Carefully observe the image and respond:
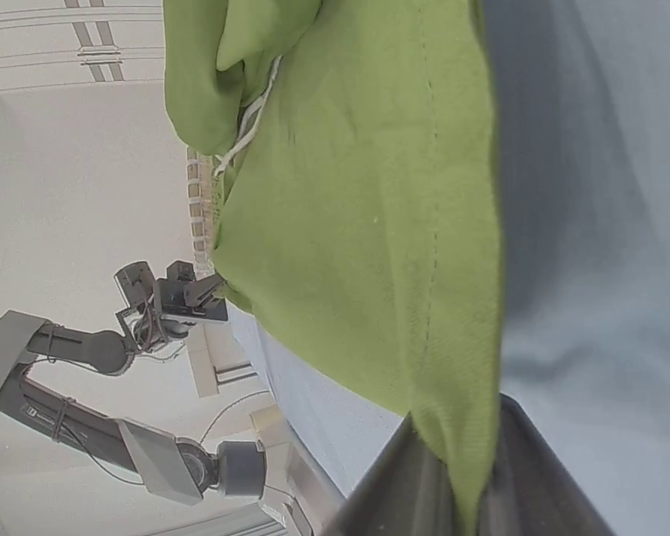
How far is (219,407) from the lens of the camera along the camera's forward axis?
3.371 metres

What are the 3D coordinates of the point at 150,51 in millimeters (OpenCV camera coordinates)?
(-1089, -1121, 1946)

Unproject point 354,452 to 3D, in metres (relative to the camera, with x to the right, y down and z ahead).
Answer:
(0.009, 0.138, 0.286)

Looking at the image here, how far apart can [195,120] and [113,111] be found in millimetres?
2705

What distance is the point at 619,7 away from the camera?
0.171 ft

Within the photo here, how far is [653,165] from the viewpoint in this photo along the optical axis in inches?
2.23

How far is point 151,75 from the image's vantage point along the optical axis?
2204 millimetres

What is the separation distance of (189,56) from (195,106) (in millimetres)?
47

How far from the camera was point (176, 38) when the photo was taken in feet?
0.839

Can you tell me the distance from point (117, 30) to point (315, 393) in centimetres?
214.6

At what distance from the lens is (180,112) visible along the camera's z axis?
31.8 cm

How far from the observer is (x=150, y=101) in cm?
244.4

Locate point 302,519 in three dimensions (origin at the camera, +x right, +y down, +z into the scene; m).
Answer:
(-0.055, 0.310, 0.462)

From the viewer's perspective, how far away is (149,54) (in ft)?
6.470

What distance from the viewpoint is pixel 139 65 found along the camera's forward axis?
2.073m
